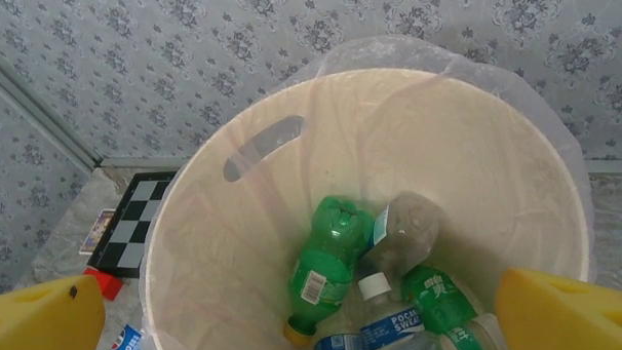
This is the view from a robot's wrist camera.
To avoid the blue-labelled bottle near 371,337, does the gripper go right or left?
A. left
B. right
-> A
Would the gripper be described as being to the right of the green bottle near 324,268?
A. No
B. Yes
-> A
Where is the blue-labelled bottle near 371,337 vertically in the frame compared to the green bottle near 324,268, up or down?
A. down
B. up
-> A
